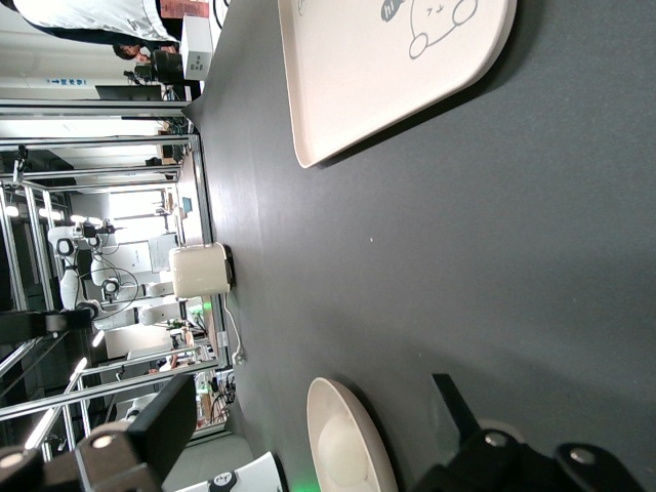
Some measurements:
### Of the bun near (342, 451) and the spot at pixel (393, 129), which has the smaller depth? Tell me briefly.
Closer: the spot at pixel (393, 129)

### Find the distance between the spot at pixel (514, 113) and the camera. In cm, please. Tell me briefly.
It's 18.7 cm away.

### Estimate depth: the spot at pixel (628, 100). In cm, please. Tell me briefly.
The depth is 14.1 cm.

### What's the length of the vector from the bun near (342, 451) to the spot at pixel (251, 58)? In cm, please. Tell me briefly.
Roughly 58.8 cm in a straight line.

### depth from camera for the spot at pixel (359, 180)
In cm, please. Tell me briefly.
Somewhere near 34.3 cm.

